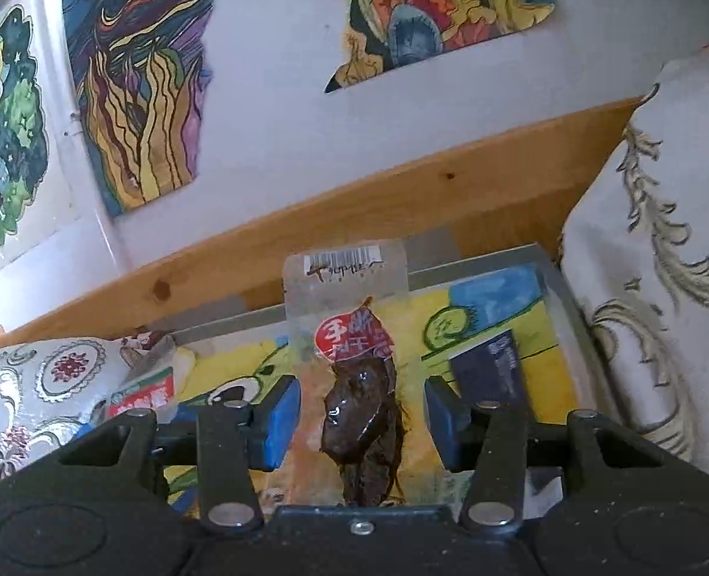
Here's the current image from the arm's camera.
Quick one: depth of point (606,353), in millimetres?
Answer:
Point (606,353) sits about 173 millimetres away.
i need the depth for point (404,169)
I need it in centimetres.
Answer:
33.7 centimetres or so.
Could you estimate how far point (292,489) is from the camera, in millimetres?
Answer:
173 millimetres, roughly.
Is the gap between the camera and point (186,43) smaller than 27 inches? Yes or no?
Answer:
yes
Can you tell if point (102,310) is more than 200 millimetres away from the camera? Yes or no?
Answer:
yes
